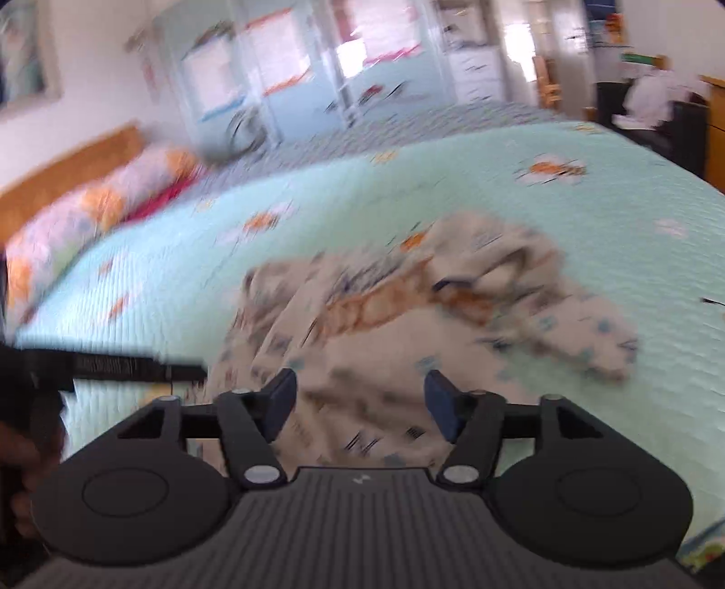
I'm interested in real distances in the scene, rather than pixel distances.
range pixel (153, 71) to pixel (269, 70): 0.95m.
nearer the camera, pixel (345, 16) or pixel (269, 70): Pixel (345, 16).
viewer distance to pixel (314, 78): 2.10m.
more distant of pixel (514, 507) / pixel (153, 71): Pixel (153, 71).
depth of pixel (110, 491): 0.04m.
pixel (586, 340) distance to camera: 0.19m.
